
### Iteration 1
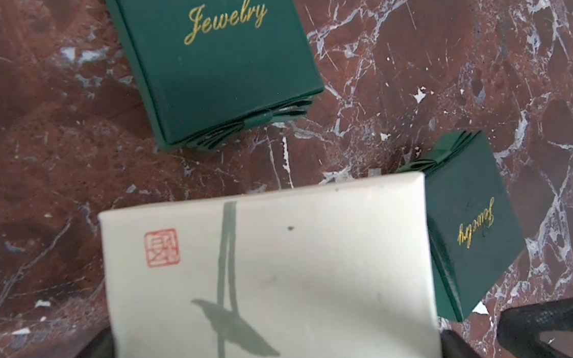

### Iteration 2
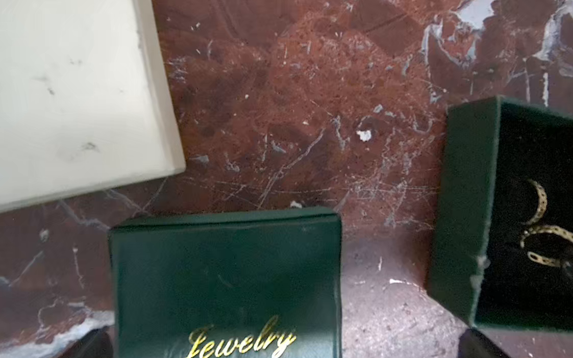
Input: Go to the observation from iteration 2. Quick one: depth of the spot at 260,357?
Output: 132 mm
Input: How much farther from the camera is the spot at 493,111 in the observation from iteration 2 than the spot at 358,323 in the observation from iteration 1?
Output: 37 mm
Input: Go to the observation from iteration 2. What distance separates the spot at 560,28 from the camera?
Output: 163 mm
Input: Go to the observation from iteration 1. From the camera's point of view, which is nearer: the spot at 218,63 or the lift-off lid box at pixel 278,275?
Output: the lift-off lid box at pixel 278,275
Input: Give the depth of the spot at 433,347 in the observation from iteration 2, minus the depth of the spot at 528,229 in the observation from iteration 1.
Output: -151 mm
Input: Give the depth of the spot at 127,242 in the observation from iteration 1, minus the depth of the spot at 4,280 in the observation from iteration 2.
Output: -47 mm
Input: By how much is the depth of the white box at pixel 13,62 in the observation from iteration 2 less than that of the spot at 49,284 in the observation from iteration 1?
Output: 47 mm
